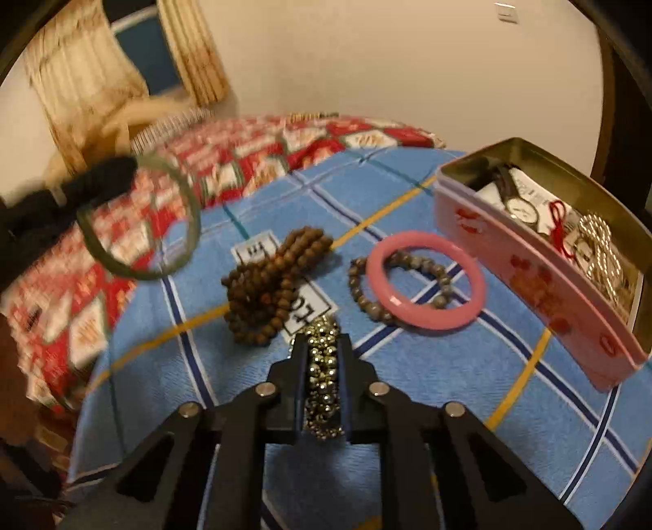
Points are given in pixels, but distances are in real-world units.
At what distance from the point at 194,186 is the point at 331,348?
0.336 meters

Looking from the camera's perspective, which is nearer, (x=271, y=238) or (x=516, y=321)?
(x=516, y=321)

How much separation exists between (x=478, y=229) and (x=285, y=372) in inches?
5.63

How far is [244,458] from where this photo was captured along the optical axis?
0.048 metres

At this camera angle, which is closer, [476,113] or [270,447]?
[270,447]

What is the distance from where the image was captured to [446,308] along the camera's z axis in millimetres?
132

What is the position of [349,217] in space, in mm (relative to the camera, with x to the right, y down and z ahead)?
(25, -50, 199)

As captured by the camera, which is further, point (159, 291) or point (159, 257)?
point (159, 257)

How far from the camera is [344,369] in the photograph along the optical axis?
9.1 cm

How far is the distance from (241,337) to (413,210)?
162 millimetres

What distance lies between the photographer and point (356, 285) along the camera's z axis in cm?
14.8

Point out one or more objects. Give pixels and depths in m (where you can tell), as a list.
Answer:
- brown wooden bead string (268, 285)
- pink tin box (542, 281)
- gold bead bracelet (321, 379)
- pearl strand (602, 248)
- watch (521, 210): 0.151 m
- grey bead bracelet (366, 294)

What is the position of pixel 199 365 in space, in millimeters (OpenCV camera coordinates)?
(-73, 53, 133)

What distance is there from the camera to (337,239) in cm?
18.6

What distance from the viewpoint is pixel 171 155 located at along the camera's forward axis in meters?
0.756

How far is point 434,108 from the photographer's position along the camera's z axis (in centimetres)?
98.0

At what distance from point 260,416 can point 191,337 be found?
0.102 m

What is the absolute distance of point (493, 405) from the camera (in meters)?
0.088
